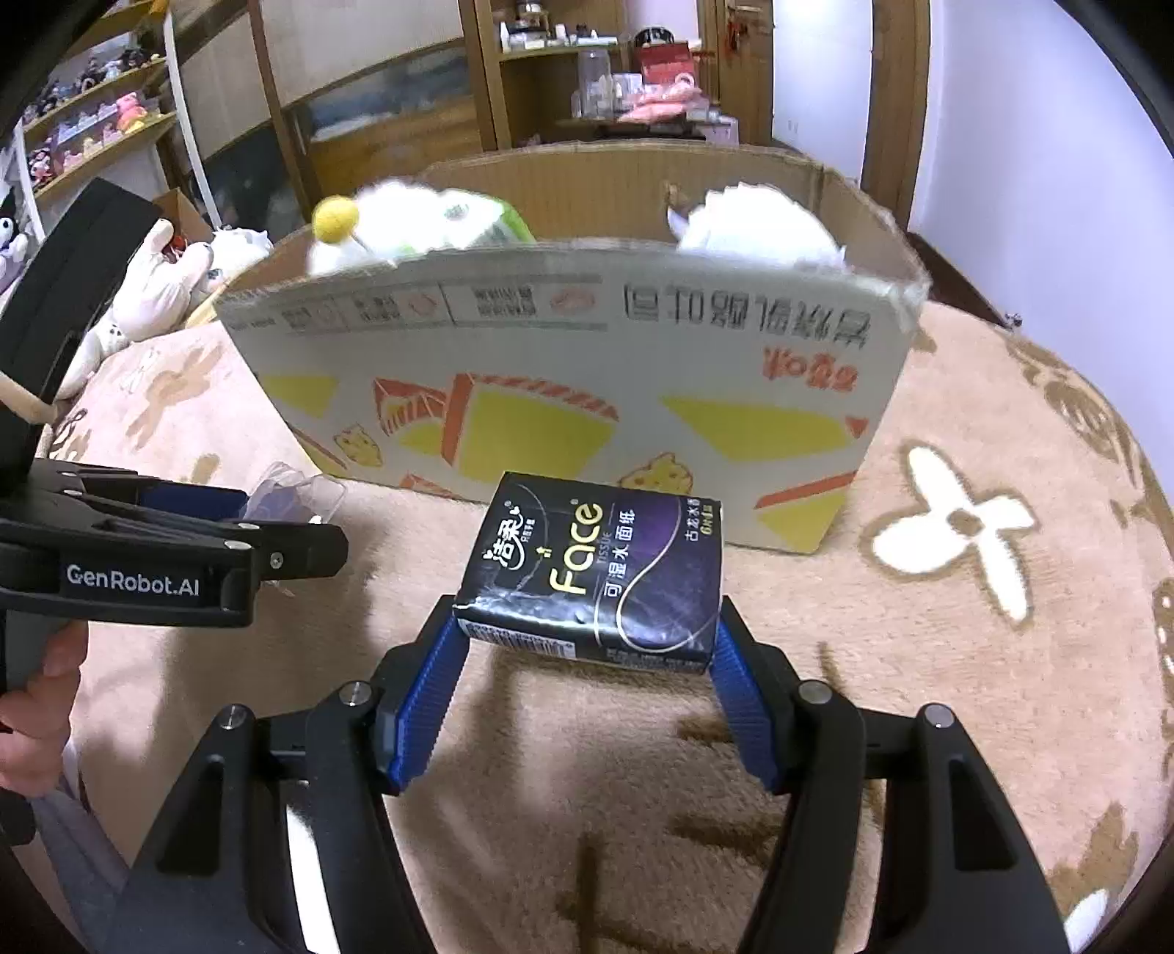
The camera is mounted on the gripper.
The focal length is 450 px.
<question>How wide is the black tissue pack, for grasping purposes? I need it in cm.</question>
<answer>~6.2 centimetres</answer>
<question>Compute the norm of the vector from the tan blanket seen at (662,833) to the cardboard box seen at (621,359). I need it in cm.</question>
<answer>~13.4 centimetres</answer>
